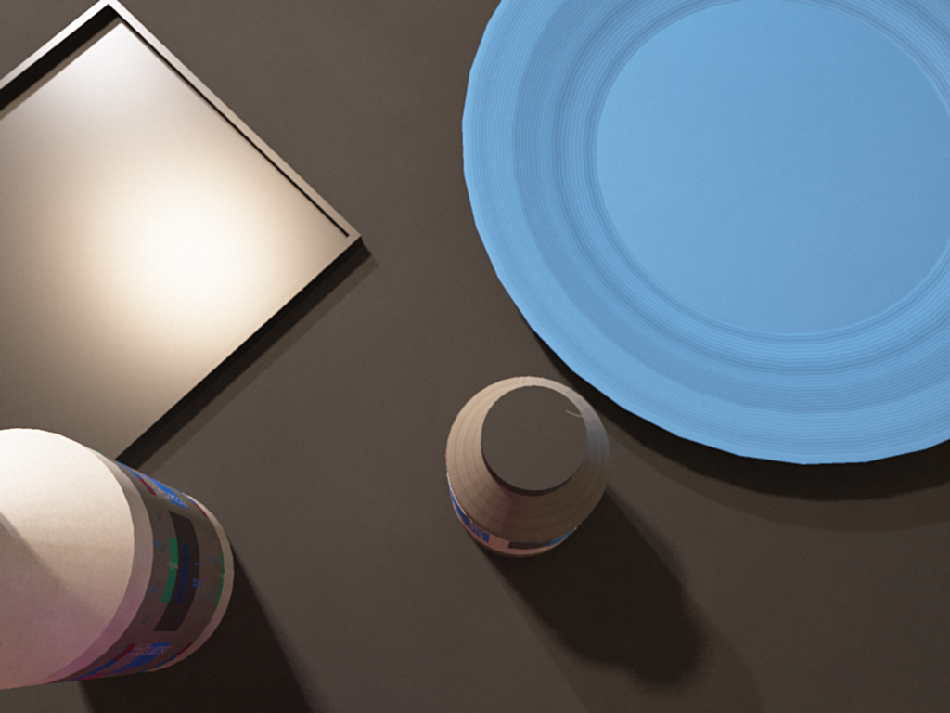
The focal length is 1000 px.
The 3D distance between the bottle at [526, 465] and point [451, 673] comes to 0.124m.
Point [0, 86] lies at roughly 0.419m from the camera.
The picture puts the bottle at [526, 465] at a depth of 0.281m.
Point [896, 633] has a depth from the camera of 0.371m.
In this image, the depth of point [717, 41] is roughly 0.432m.
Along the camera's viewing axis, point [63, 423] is 0.389m out.
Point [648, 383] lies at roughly 0.377m from the camera.
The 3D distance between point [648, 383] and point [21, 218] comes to 0.262m.
